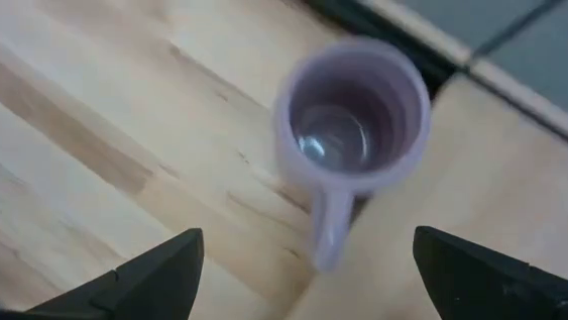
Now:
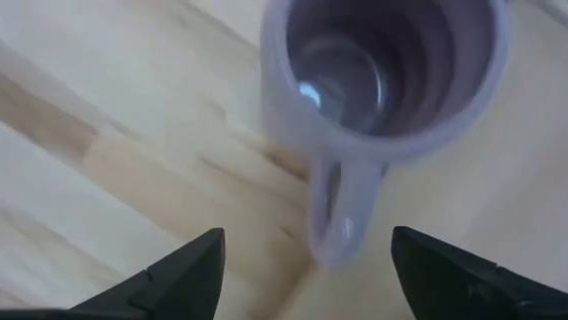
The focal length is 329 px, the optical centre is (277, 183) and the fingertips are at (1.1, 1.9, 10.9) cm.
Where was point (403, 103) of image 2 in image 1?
[381, 149]
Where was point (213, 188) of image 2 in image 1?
[237, 218]
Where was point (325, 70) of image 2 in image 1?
[322, 130]
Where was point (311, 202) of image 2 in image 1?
[311, 227]
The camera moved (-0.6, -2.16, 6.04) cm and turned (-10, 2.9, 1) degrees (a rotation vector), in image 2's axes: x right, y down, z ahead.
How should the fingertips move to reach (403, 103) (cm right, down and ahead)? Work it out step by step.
Same point in image 1: (381, 149)
Lens distortion: small
Corrected for the turn = (381, 149) rotated by (10, -2.9, -1) degrees = (365, 89)
Shift in x = 365 - 403 = -38 px
Pixels from centre = 365 - 277 = 88 px
Depth = (focal length * move right - pixels from centre * move ahead) / shift = (329 * (-0.6) - 88 * 6.04) / (-38) = (-197.4 - 531.52) / (-38) = -728.92 / (-38) = 19.2 cm
Right of the camera = (x - centre x) * depth / focal length = (403 - 277) * 19.2 / 329 = 7.4 cm
Down from the camera = (y - centre y) * depth / focal length = (103 - 183) * 19.2 / 329 = -4.7 cm
Offset = (right, down, depth) - fingertips = (7.4, -4.7, 19.2) - (1.1, 1.9, 10.9) = (6.3, -6.6, 8.3) cm
If I closed now, would that point be between the fingertips? no
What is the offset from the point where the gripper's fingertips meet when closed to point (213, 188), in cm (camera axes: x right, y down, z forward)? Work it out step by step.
Same point in image 1: (237, 218)
Lens distortion: small
Corrected for the turn = (237, 218) rotated by (10, -2.9, -1) degrees = (220, 161)
Shift in y = 161 - 188 = -27 px
Pixels from centre = 161 - 183 = -22 px
Depth = (focal length * move down - pixels from centre * move ahead) / shift = (329 * (-2.16) - (-22) * 6.04) / (-27) = (-710.64 - (-132.88)) / (-27) = -577.76 / (-27) = 21.4 cm
Right of the camera = (x - centre x) * depth / focal length = (213 - 277) * 21.4 / 329 = -4.2 cm
Down from the camera = (y - centre y) * depth / focal length = (188 - 183) * 21.4 / 329 = 0.3 cm
Offset = (right, down, depth) - fingertips = (-4.2, 0.3, 21.4) - (1.1, 1.9, 10.9) = (-5.3, -1.6, 10.5) cm
If I closed now, would that point be between the fingertips? no
